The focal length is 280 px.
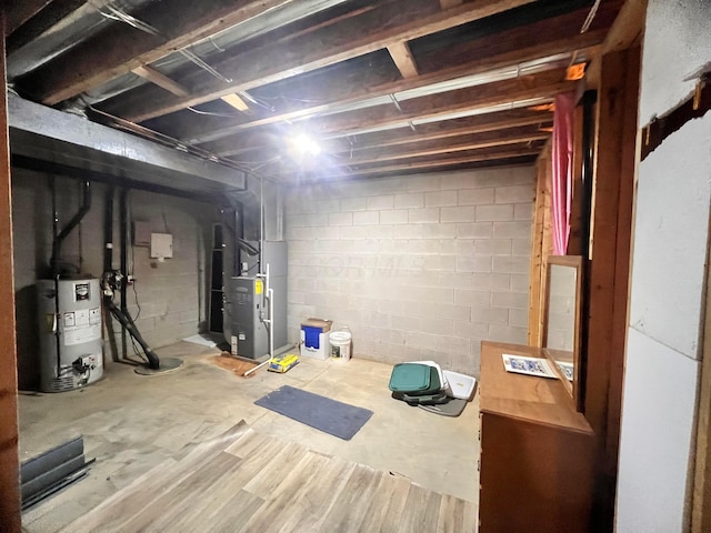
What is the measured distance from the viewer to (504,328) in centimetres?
320

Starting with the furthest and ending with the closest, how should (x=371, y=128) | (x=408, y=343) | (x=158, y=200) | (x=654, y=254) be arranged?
(x=158, y=200), (x=408, y=343), (x=371, y=128), (x=654, y=254)

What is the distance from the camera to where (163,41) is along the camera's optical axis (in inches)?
53.4

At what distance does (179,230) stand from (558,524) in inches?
214

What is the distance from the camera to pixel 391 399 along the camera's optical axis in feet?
9.68

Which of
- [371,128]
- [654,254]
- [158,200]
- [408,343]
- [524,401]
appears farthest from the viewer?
[158,200]

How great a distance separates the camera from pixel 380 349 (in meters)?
3.88

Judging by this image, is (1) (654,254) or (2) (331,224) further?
(2) (331,224)

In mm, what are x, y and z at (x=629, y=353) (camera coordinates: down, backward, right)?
(287, -924, 900)

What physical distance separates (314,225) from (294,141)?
170 cm

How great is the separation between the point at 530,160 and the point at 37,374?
5.93 meters

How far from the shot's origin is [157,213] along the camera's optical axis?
14.4 feet

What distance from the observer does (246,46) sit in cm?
163

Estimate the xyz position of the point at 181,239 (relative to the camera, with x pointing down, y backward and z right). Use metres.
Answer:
(-0.46, -4.74, -2.93)

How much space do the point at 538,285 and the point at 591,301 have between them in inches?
72.4

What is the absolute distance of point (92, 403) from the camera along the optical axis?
9.02 ft

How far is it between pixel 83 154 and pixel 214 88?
4.90ft

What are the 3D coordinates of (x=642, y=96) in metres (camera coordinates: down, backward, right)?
(-0.55, -0.91, 0.93)

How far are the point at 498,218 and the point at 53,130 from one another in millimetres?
3951

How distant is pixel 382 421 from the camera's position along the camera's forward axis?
101 inches

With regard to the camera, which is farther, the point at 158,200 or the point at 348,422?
the point at 158,200

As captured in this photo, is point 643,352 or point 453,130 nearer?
point 643,352

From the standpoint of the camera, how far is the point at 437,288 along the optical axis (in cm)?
353
